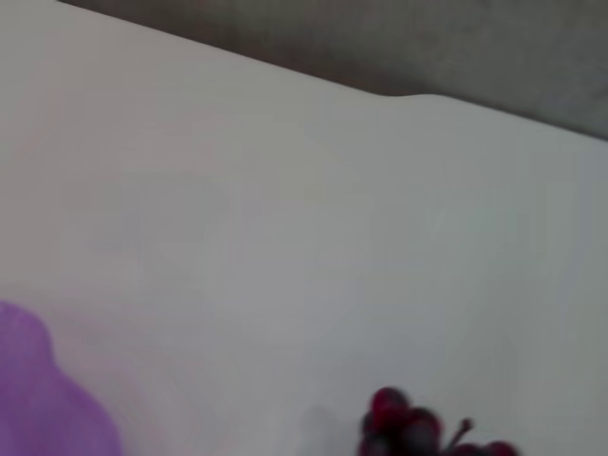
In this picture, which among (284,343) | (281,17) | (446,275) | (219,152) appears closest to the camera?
(284,343)

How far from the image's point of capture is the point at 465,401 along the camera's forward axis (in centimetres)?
31.8

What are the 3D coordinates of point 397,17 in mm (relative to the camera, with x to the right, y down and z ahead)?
(69, -168, 461)

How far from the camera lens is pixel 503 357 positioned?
1.111ft

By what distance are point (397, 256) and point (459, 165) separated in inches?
4.26

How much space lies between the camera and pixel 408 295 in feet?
1.182

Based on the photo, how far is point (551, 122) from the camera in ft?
1.612

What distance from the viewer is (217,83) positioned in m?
0.475

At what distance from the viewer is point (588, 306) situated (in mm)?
374

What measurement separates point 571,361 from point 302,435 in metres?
0.168

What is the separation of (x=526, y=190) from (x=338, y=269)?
0.556ft

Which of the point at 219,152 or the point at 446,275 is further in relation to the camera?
the point at 219,152

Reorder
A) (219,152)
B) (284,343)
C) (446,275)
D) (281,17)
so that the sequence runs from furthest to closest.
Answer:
(281,17) > (219,152) > (446,275) > (284,343)

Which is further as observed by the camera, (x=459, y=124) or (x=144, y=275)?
(x=459, y=124)

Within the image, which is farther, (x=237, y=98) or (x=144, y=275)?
(x=237, y=98)

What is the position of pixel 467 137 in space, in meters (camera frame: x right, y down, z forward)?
(0.127, -0.074, 0.465)

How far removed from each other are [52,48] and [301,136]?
0.730 ft

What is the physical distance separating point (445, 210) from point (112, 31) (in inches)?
12.68

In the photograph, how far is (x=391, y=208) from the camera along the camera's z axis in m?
0.409

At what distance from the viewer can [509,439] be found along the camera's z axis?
307 mm

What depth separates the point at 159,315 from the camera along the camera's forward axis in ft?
1.082

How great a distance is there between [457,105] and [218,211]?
229mm

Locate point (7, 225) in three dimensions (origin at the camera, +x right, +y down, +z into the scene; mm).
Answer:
(-188, -2, 359)
